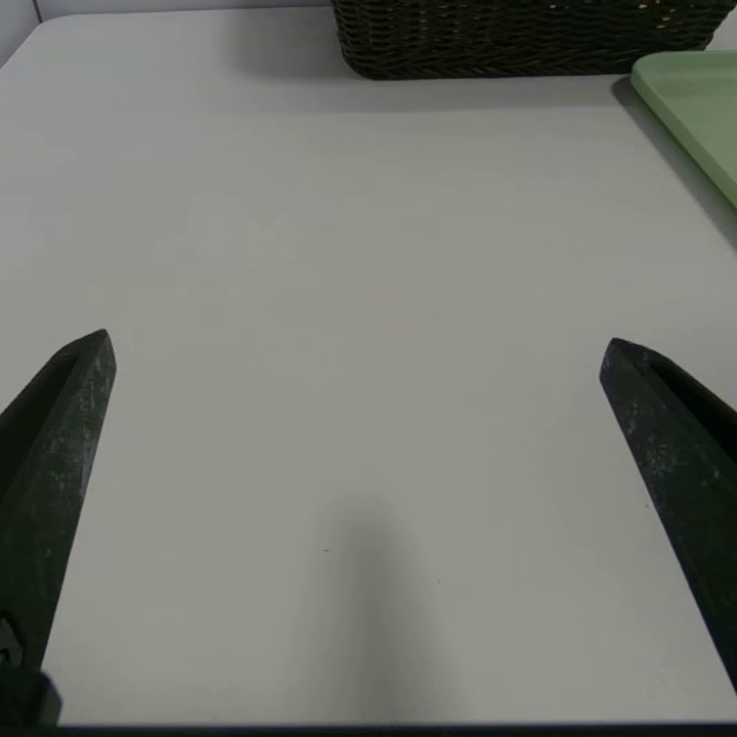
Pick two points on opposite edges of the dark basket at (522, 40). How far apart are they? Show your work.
True size ≈ 23.5 cm
Edges: (339, 40), (710, 40)
Size in pixels = 710 - 339 = 371 px
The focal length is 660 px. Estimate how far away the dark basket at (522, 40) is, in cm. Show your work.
Distance = focal length × true size / size in pixels = 660 × 23.5 / 371 = 41.8 cm
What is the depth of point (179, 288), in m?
0.283
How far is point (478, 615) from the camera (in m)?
0.177
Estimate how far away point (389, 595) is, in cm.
18.2
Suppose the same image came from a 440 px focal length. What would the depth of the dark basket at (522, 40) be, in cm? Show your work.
Distance = focal length × true size / size in pixels = 440 × 23.5 / 371 = 27.9 cm
